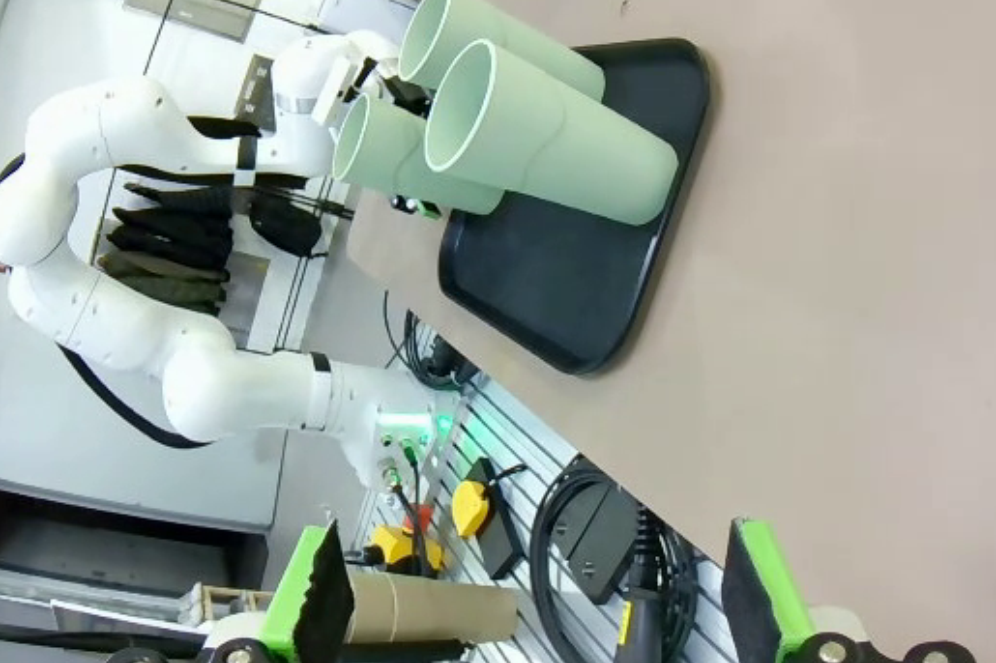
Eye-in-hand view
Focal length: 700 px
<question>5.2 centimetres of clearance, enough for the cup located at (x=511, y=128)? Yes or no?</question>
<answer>no</answer>
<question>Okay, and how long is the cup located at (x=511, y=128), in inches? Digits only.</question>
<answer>6.7</answer>
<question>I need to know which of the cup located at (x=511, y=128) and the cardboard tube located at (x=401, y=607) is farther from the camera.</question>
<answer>cardboard tube</answer>
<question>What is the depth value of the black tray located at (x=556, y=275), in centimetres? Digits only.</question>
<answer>57.4</answer>
